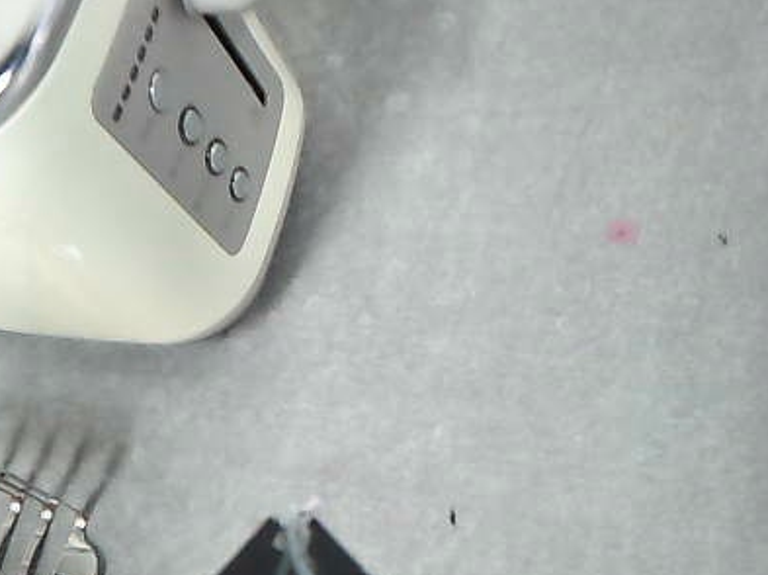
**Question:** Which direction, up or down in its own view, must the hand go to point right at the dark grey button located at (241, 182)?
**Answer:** Up.

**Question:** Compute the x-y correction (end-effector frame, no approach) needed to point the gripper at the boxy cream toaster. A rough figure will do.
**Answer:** Left 0.08 m / up 0.05 m.

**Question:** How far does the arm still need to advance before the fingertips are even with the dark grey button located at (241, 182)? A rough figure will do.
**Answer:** 0.24 m.

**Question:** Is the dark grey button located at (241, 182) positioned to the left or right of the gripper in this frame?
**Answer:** Left.

